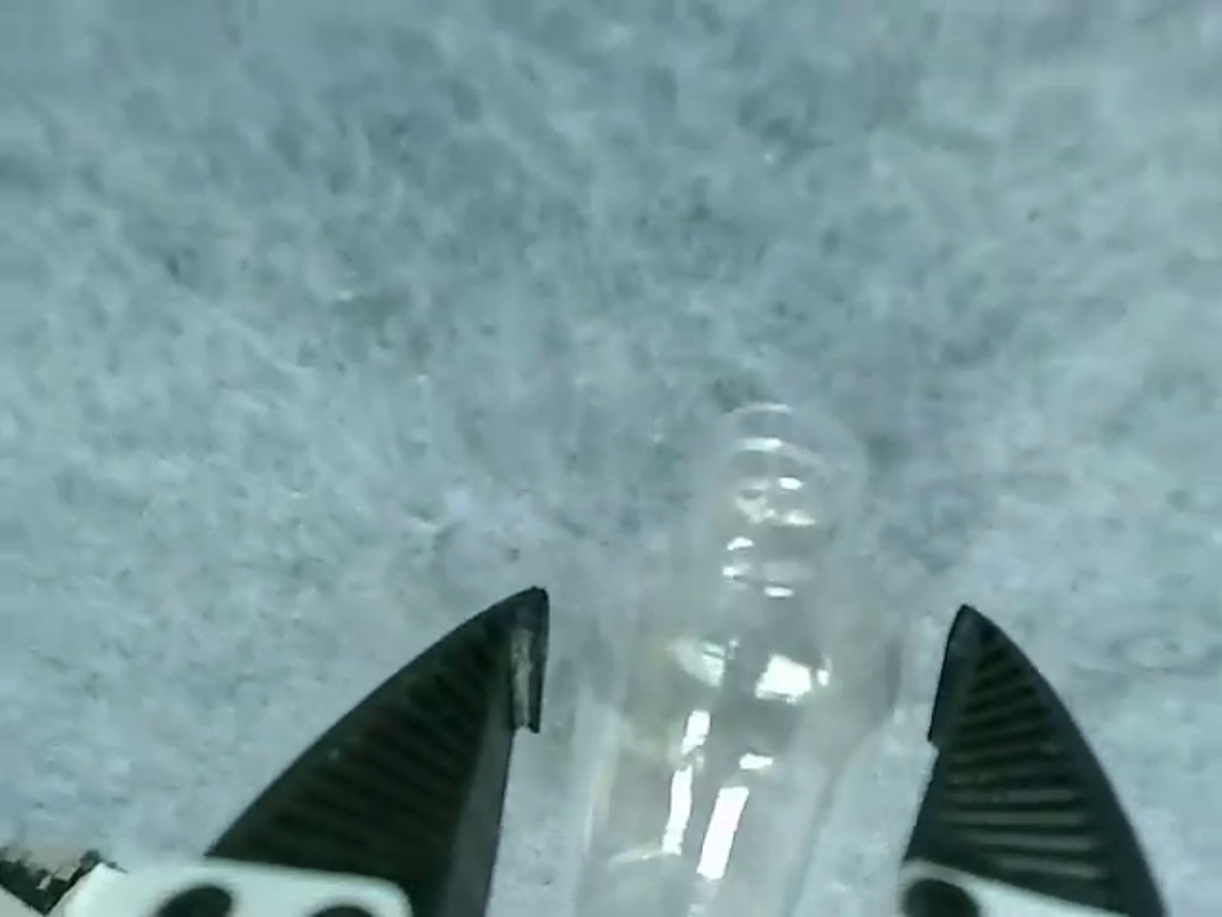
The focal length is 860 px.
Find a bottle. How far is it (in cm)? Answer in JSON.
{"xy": [757, 673], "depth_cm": 14.3}
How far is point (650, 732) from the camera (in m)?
0.153
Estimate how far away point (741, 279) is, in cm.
10.9
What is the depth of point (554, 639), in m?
0.148
